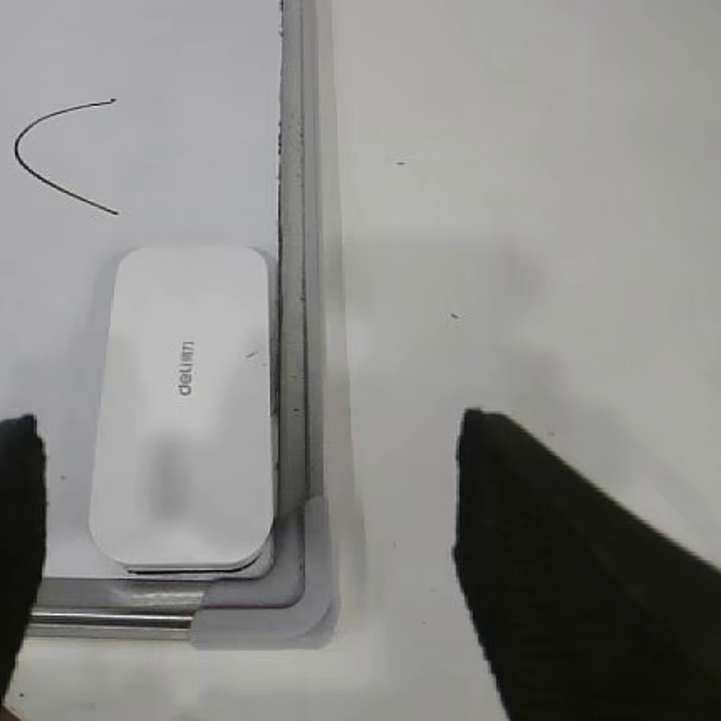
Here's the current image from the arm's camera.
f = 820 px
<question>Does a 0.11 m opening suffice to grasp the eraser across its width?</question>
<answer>yes</answer>
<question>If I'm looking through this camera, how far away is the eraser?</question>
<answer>Approximately 0.292 m.</answer>
